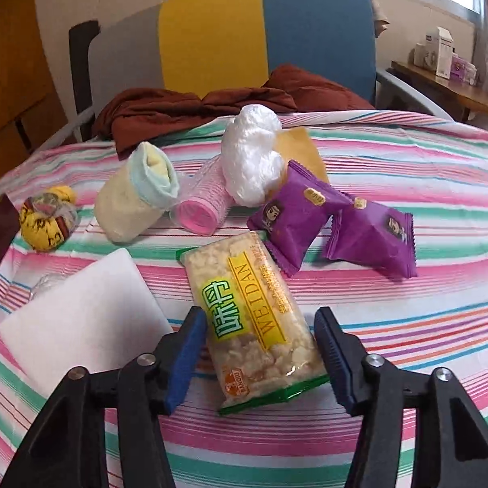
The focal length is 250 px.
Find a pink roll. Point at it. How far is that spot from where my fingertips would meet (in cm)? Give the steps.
Where the fingertips would meet: pixel (261, 313), depth ≈ 12.9 cm
Pink roll: pixel (208, 203), depth ≈ 16.2 cm
Forward = object depth - fingertip depth = 16.2 - 12.9 = 3.3 cm
Right of the fingertips ≈ -3.5 cm
Down from the fingertips ≈ -6.5 cm
Distance = √(forward² + right² + down²) = √(3.3² + (-3.5)² + (-6.5)²) = 8.1 cm
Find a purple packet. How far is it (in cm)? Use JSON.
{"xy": [371, 234], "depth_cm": 13.9}
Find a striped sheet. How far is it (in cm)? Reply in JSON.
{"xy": [463, 196], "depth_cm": 19.1}
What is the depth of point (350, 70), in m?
0.636
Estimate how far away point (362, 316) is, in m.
0.131
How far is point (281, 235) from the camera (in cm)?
15.0
